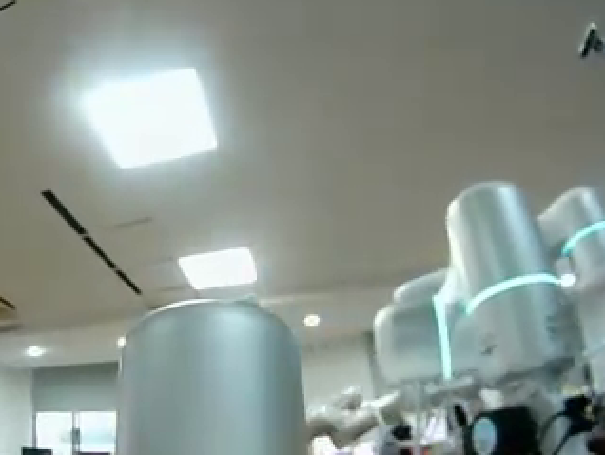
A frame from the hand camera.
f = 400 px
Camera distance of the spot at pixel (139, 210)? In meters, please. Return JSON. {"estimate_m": 2.63}
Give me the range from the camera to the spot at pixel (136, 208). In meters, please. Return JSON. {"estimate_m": 2.61}
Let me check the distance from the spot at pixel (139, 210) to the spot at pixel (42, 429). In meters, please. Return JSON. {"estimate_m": 4.05}
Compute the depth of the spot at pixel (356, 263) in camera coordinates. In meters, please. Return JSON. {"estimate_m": 3.87}
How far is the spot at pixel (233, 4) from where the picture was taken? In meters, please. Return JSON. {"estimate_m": 1.57}
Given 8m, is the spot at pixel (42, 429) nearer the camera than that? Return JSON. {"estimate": true}
